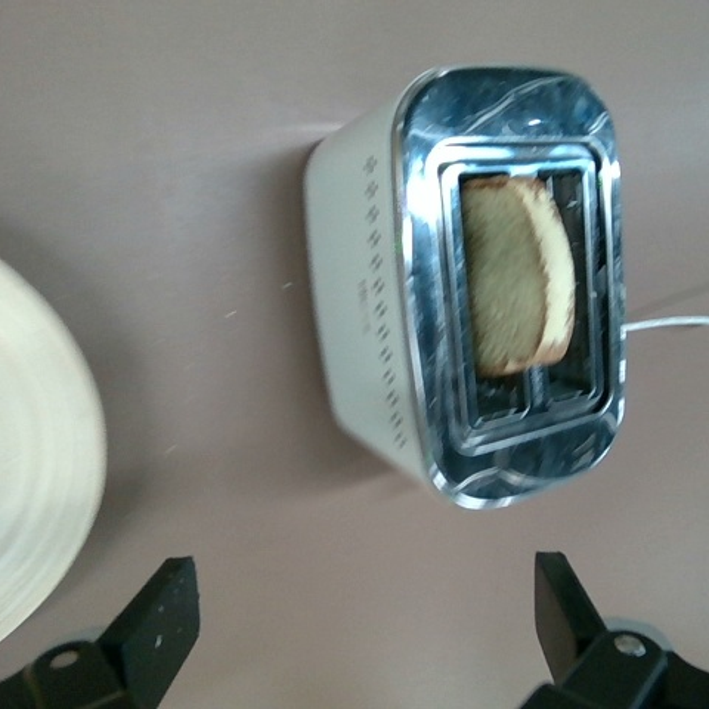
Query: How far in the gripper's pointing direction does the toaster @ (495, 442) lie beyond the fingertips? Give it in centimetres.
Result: 16.4
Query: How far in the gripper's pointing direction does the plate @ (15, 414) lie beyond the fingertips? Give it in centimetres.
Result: 17.9
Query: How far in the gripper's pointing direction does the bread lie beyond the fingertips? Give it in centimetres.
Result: 13.7
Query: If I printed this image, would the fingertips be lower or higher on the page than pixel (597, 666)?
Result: higher
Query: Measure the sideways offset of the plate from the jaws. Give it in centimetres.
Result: left by 22.1
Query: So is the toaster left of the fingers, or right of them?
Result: right
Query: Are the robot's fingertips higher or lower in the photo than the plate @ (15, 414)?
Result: lower
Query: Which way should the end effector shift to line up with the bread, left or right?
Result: right
